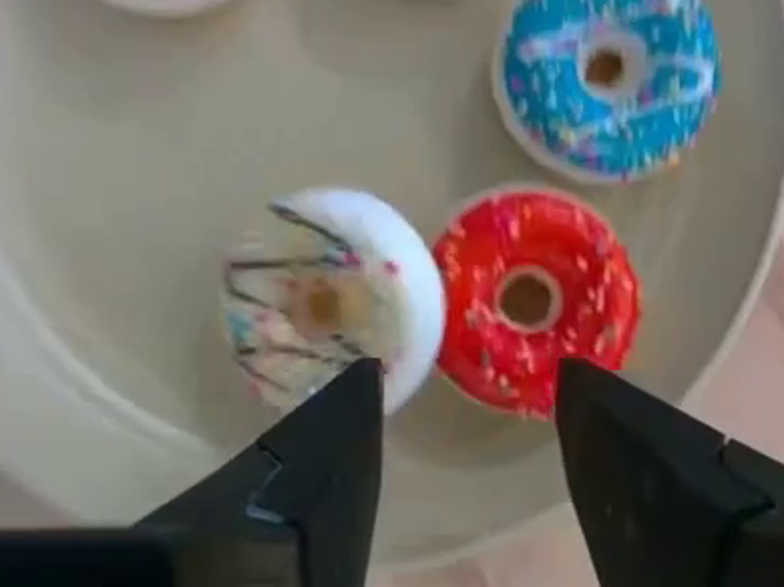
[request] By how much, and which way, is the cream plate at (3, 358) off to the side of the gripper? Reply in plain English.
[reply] The left-right offset of the cream plate at (3, 358) with respect to the end effector is 104 millimeters left.
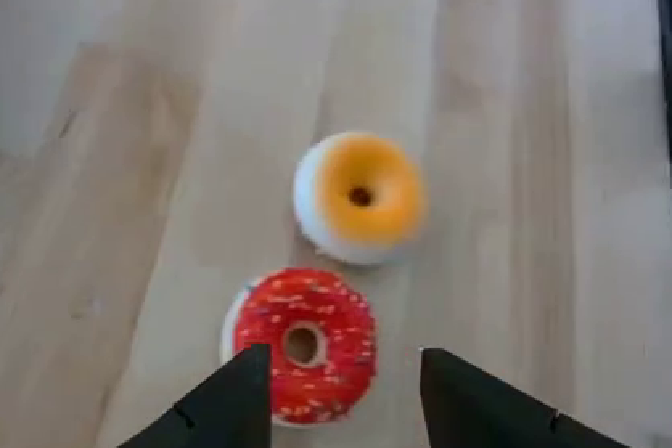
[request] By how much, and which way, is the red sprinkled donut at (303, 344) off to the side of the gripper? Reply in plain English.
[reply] The left-right offset of the red sprinkled donut at (303, 344) with respect to the end effector is 12 millimeters left.
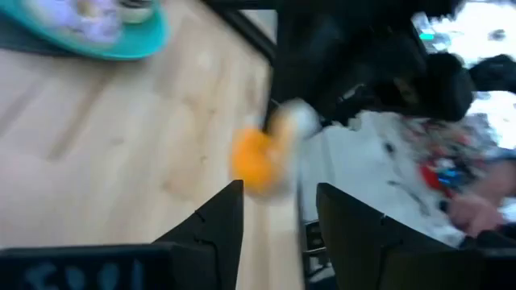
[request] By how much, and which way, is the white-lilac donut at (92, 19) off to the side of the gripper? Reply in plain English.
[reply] The left-right offset of the white-lilac donut at (92, 19) with respect to the end effector is 179 millimeters left.
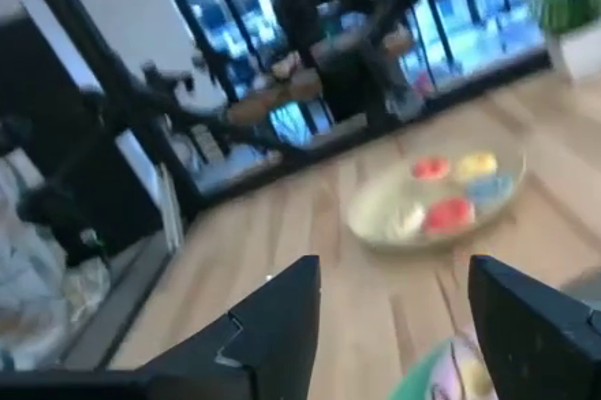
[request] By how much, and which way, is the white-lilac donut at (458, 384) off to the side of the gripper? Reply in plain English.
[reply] The left-right offset of the white-lilac donut at (458, 384) with respect to the end effector is 40 millimeters right.
